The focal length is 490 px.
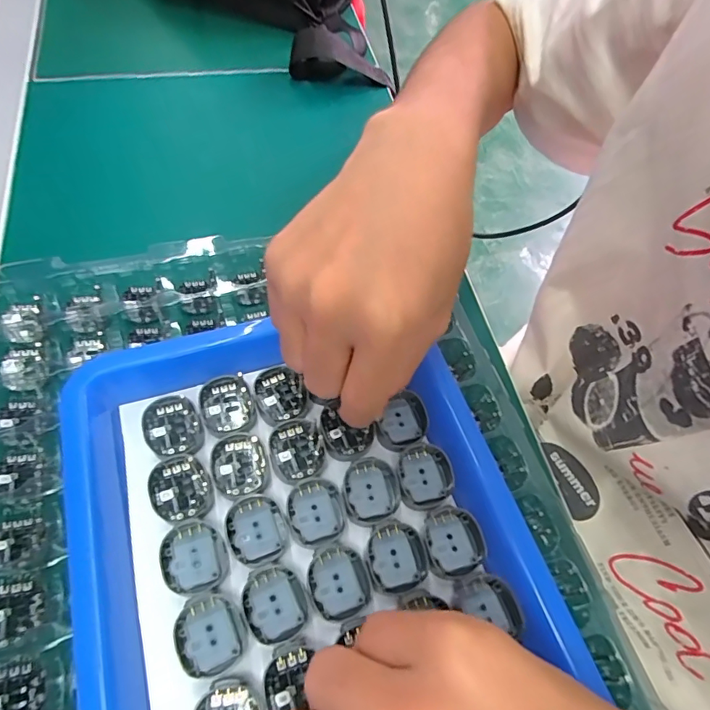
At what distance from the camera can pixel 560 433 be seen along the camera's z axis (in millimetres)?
329

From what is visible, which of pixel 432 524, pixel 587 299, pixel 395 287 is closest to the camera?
pixel 395 287

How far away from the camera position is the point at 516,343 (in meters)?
0.44

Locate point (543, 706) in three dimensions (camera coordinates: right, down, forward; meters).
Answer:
(0.044, 0.083, 0.116)

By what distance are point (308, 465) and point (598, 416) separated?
18.7cm

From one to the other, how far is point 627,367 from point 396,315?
19.9 centimetres

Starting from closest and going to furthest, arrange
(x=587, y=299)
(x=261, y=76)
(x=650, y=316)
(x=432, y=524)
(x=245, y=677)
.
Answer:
(x=245, y=677), (x=432, y=524), (x=650, y=316), (x=587, y=299), (x=261, y=76)

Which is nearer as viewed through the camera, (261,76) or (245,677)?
(245,677)

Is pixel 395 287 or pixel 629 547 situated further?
pixel 629 547

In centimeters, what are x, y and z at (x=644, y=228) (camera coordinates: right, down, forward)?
(15.4, -6.7, 26.2)

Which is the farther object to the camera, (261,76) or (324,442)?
(261,76)

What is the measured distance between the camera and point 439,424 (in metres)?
0.24

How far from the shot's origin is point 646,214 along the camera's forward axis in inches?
10.15

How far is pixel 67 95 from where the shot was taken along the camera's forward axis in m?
0.40

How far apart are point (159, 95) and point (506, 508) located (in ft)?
1.38

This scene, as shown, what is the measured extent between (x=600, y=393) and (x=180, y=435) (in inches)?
9.72

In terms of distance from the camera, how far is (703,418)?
0.25 m

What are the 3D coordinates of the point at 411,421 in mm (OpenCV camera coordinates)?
(28, 33, 243)

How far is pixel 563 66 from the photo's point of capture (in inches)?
10.57

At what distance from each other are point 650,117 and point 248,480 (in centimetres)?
25.7

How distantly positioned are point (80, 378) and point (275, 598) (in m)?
0.13

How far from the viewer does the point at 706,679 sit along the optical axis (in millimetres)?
274

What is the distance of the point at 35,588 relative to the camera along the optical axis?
21.9 cm
